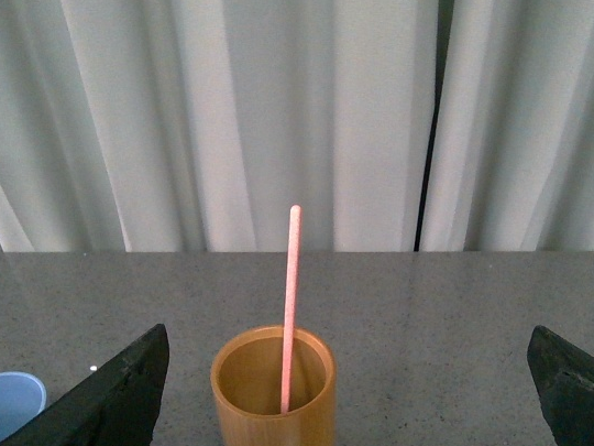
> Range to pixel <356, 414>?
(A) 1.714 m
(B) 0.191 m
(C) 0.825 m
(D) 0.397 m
(D)
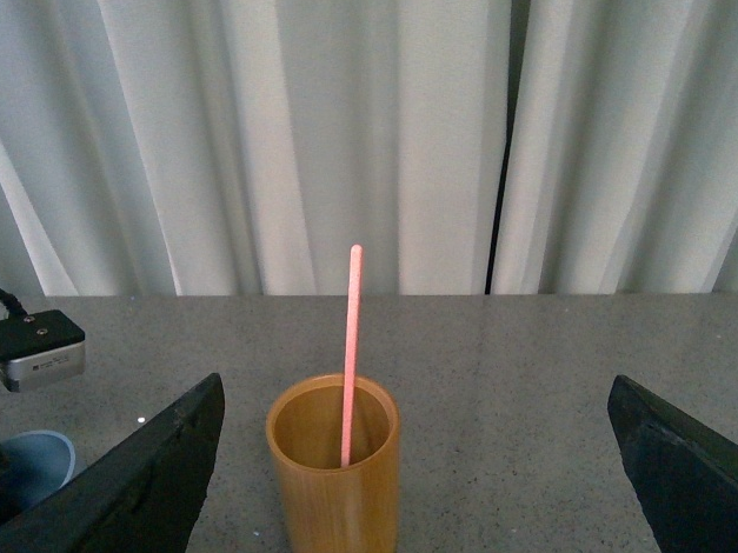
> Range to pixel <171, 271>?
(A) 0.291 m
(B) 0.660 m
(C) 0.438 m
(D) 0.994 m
(B)
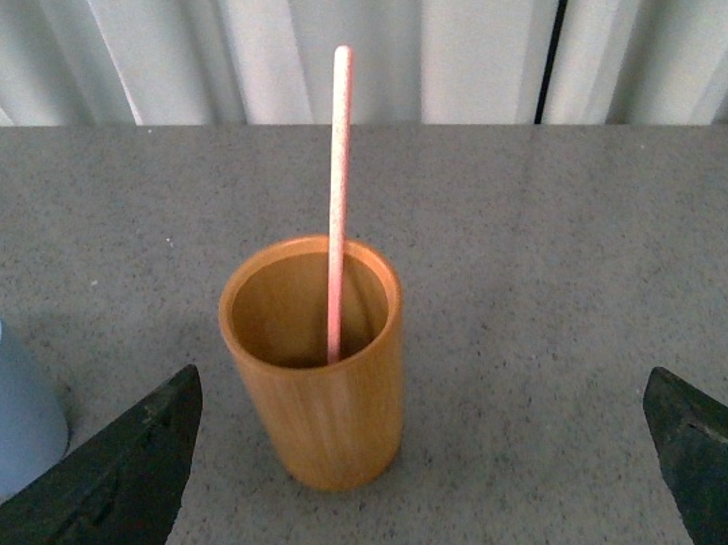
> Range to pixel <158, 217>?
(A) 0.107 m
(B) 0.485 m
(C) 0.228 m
(B)
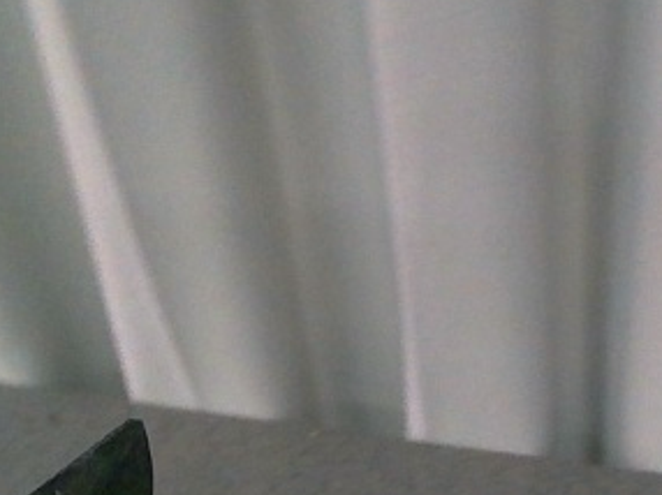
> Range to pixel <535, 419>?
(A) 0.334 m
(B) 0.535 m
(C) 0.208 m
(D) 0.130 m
(B)
